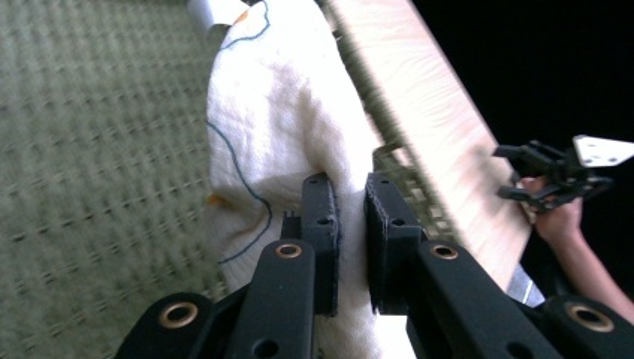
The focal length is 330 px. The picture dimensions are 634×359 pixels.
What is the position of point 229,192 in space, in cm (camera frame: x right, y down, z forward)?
(-3.2, 0.5, 12.0)

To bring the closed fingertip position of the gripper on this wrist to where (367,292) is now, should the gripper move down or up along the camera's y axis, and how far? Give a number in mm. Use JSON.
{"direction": "down", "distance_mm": 24}

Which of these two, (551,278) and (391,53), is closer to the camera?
(391,53)

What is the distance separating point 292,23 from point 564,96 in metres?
0.991

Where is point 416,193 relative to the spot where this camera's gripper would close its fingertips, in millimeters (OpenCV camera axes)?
(57, 2, 103)

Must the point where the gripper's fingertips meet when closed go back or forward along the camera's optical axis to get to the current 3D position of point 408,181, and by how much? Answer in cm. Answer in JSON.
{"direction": "forward", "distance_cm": 10.5}

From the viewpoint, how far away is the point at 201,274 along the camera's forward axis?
21.3 centimetres

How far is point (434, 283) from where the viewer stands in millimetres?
62

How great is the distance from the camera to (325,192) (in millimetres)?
94

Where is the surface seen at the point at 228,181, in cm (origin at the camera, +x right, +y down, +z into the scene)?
(-3.2, 0.1, 11.7)

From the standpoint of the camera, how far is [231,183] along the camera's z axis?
0.117m

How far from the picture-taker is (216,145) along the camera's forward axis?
0.114m

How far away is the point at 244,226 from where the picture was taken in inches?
5.13

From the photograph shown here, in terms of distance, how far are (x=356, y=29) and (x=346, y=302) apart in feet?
1.516

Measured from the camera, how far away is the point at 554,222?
0.552 metres

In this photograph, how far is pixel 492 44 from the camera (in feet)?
2.998

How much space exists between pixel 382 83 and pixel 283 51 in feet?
1.221

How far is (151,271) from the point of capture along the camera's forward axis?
197 mm

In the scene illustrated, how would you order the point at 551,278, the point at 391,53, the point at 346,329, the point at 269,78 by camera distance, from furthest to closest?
the point at 551,278 > the point at 391,53 > the point at 269,78 > the point at 346,329

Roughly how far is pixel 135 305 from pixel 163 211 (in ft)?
0.193

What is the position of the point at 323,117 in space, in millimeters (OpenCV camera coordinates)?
(2, -19, 101)

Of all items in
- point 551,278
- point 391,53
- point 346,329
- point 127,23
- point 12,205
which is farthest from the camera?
point 551,278

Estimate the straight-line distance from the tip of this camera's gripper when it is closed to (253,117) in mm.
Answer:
44

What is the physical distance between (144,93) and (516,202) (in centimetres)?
61.5

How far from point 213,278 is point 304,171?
0.462 feet

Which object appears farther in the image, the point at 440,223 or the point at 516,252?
the point at 516,252

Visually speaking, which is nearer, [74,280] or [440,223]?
[74,280]
